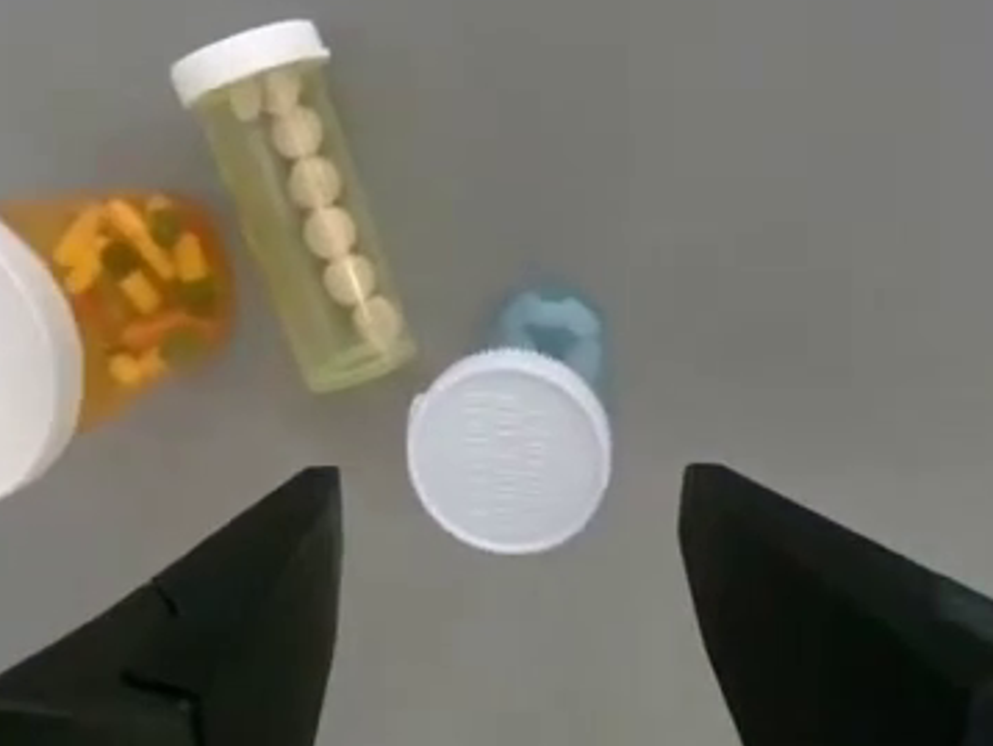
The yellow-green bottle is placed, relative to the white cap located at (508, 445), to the left in this shot.
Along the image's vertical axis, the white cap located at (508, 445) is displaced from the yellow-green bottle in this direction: down.
